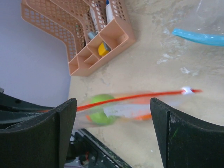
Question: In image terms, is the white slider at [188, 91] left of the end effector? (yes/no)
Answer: no

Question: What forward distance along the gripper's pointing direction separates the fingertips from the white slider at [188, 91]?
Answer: 13.1 cm

